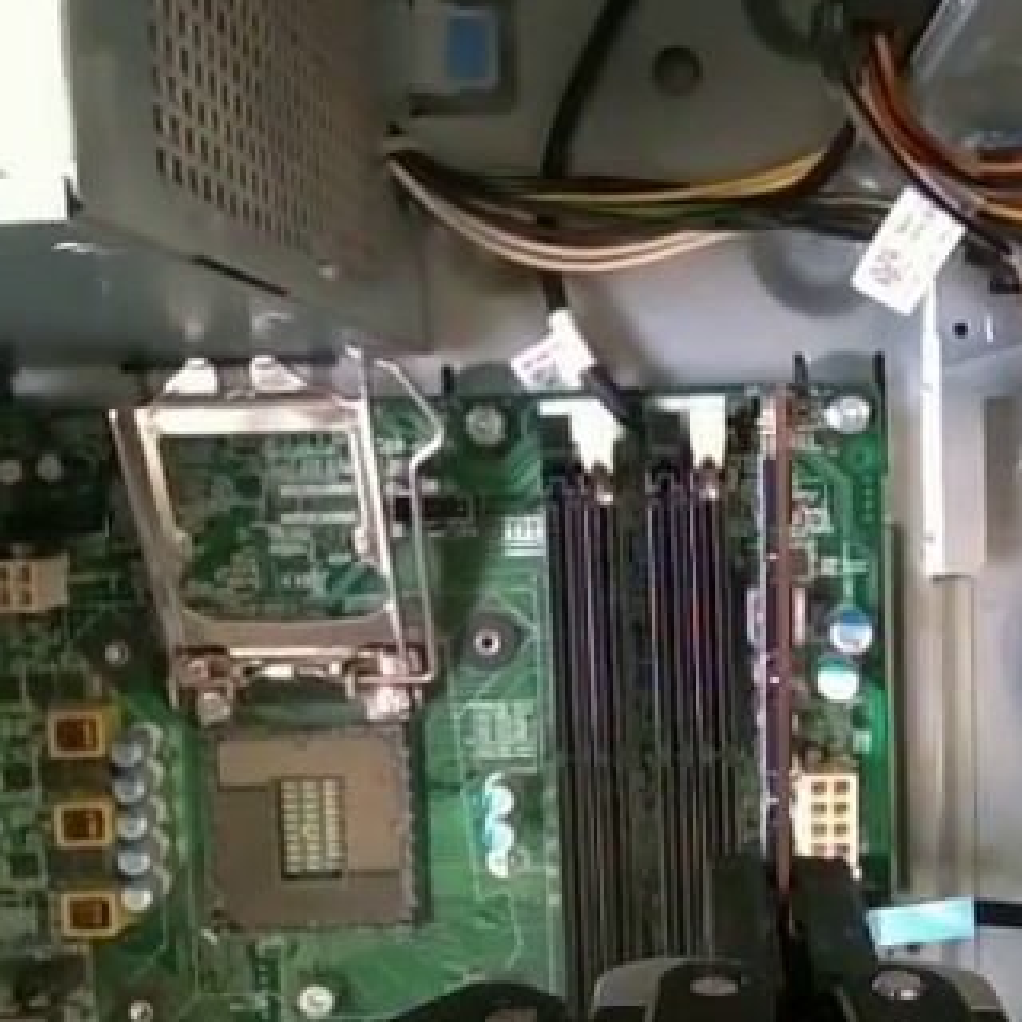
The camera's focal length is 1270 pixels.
- If the green motherboard at (103, 902) were picked up and set down at the square chip socket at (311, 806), which way would it have moved across the image: left or right?
- Right
- Considering the gripper fingers open to 20 millimetres, is the square chip socket too wide to fit between them?
- Yes
